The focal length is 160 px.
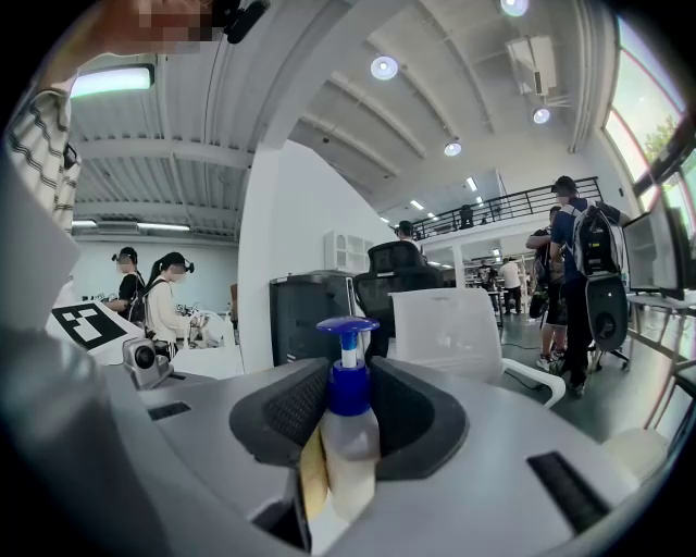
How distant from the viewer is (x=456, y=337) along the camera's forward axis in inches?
23.02

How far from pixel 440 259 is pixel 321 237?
175.08 inches

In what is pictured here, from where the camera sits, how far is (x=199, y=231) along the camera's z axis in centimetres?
296.9

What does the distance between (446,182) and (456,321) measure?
586.1cm

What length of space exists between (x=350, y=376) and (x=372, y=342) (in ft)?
3.175

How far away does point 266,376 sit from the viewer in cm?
7.0

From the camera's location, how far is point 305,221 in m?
2.346

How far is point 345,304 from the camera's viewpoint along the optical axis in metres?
1.160

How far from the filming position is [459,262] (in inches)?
166.74

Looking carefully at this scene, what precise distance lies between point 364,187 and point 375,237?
346.1cm

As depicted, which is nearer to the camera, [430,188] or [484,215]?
[484,215]

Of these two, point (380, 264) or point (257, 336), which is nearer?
point (380, 264)

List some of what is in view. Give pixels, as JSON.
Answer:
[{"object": "clear soap dispenser", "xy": [348, 441]}, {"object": "yellow strip", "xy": [313, 469]}]

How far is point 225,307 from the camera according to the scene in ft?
10.826

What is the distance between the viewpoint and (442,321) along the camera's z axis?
0.621 metres

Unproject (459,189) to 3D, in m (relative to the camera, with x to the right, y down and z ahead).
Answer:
(3.905, -3.129, 4.798)

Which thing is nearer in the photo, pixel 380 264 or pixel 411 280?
pixel 411 280

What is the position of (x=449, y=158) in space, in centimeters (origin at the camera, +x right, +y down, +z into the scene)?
(325.7, -389.0, 416.1)
